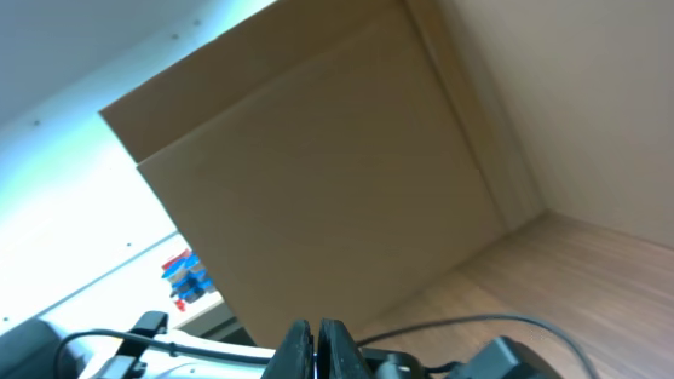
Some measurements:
(1) is the surface at (51, 205) closer than 800 millimetres to the camera
Solution: No
(2) Which is nearer to the camera, would you say: the surface at (422, 0) or the surface at (38, 166)?
Solution: The surface at (422, 0)
(3) Could you estimate how far the surface at (611, 81) is from the camera in millimeters? Roughly is fine.
Solution: 635 millimetres
